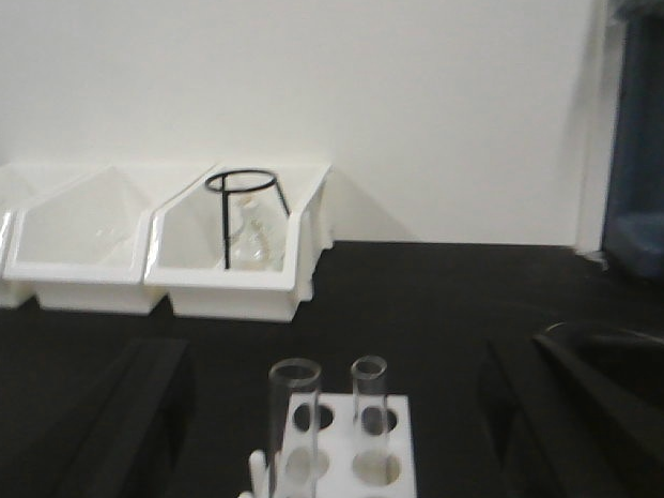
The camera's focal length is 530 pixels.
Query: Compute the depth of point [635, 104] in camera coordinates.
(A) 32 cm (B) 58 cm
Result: B
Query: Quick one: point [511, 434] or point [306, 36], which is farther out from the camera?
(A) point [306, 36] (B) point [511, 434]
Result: A
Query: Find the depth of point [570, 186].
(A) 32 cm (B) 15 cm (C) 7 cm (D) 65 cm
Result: D
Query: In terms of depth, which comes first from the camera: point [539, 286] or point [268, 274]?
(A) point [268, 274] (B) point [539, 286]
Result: A
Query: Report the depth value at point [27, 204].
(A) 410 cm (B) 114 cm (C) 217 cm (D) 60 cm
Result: D
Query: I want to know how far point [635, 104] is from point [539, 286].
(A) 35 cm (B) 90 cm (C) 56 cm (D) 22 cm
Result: D
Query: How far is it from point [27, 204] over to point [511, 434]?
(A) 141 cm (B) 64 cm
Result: B
